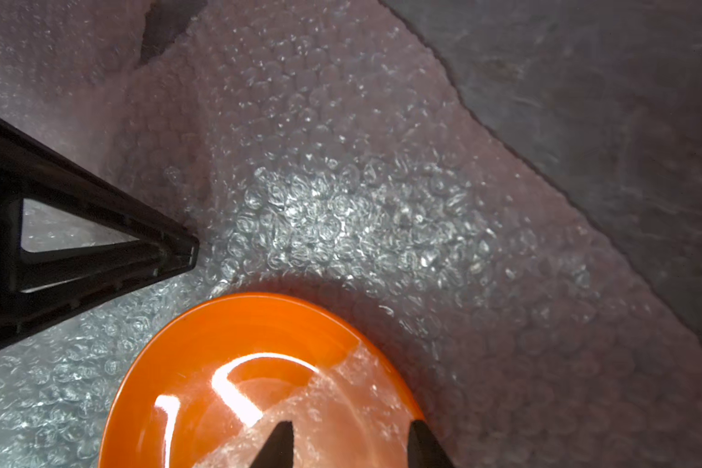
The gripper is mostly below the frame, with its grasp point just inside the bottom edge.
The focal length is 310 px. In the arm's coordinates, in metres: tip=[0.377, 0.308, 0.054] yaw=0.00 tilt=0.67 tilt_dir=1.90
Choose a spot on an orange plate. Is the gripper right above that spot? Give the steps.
Orange plate: pixel (239, 325)
Spot straight below the gripper: (365, 414)
Gap right in the picture ≈ -0.055 m
Gap up in the picture ≈ 0.032 m
Picture right, in the arm's axes = (cos(yaw), sin(yaw)) = (cos(0.00), sin(0.00)) = (1.000, 0.000)
Picture up, in the arm's axes = (-sin(yaw), cos(yaw)) = (0.000, 1.000)
Move = gap right × picture right + gap up × picture up = -0.055 × (1.000, 0.000) + 0.032 × (0.000, 1.000) = (-0.055, 0.032) m
Goal = tip + move = (0.377, 0.308) + (-0.055, 0.032) = (0.322, 0.340) m
Distance to move = √((-0.055)² + 0.032²) = 0.064 m
Lined up (within 0.02 m)? 0.064 ≥ 0.02, so no
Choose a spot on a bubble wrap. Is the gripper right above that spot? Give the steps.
Bubble wrap: pixel (294, 131)
Spot straight below the gripper: (365, 414)
Gap right in the picture ≈ -0.036 m
Gap up in the picture ≈ 0.122 m
Picture right, in the arm's axes = (cos(yaw), sin(yaw)) = (cos(0.00), sin(0.00)) = (1.000, 0.000)
Picture up, in the arm's axes = (-sin(yaw), cos(yaw)) = (0.000, 1.000)
Move = gap right × picture right + gap up × picture up = -0.036 × (1.000, 0.000) + 0.122 × (0.000, 1.000) = (-0.036, 0.122) m
Goal = tip + move = (0.377, 0.308) + (-0.036, 0.122) = (0.341, 0.430) m
Distance to move = √((-0.036)² + 0.122²) = 0.127 m
Lined up (within 0.02 m)? 0.127 ≥ 0.02, so no
